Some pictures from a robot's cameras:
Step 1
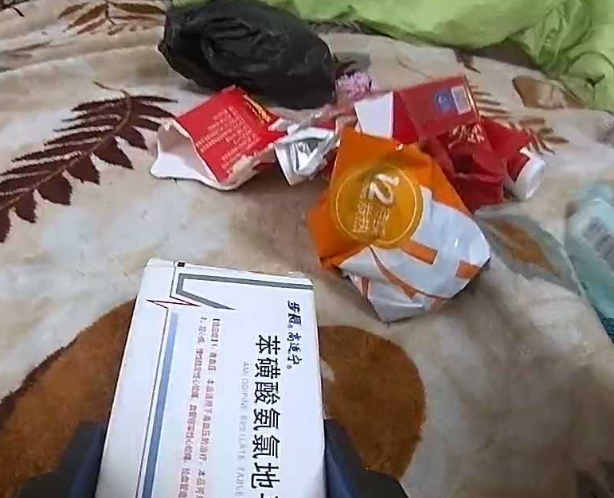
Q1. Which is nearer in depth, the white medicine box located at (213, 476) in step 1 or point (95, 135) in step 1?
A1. The white medicine box located at (213, 476) in step 1

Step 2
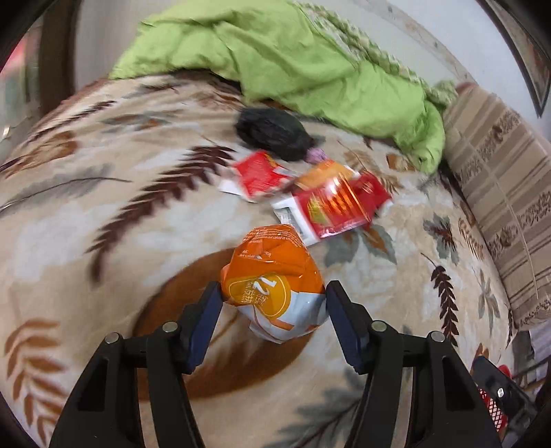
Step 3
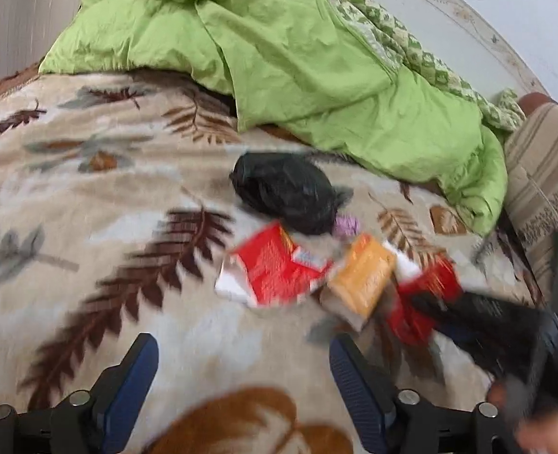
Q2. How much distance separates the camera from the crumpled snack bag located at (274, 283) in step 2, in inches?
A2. Approximately 4.1 inches

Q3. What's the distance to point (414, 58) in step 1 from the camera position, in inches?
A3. Approximately 19.1 inches

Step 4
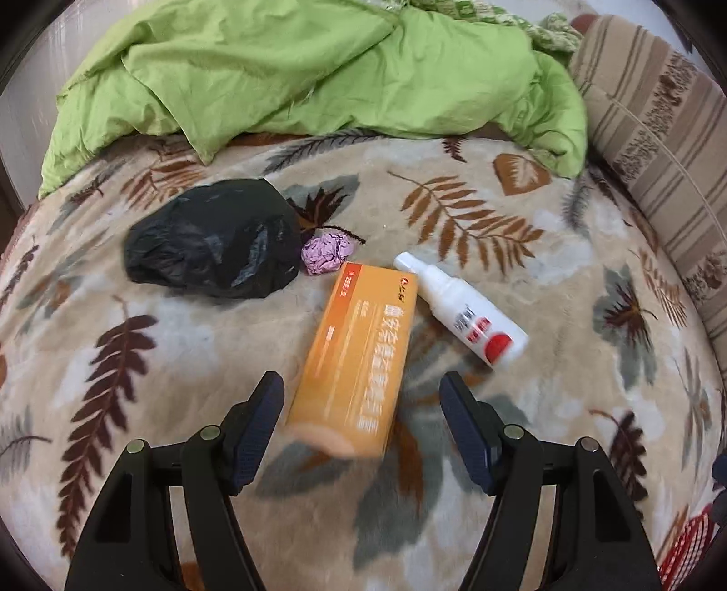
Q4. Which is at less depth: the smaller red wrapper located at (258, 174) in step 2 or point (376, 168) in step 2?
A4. The smaller red wrapper located at (258, 174) in step 2

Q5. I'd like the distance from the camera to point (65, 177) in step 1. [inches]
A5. Approximately 8.4 inches

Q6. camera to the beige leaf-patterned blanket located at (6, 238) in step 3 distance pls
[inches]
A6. Approximately 6.2 inches

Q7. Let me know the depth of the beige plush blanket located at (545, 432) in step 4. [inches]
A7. Approximately 5.3 inches

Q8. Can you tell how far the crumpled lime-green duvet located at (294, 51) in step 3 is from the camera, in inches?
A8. Approximately 16.6 inches

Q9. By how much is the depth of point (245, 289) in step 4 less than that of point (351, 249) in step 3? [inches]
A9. 5.0 inches

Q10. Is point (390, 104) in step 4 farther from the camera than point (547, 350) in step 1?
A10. Yes

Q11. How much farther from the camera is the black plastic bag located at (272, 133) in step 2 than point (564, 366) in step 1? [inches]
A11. 2.6 inches

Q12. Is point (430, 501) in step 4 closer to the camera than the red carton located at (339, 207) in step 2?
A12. Yes

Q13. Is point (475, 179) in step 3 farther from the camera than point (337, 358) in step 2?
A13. Yes

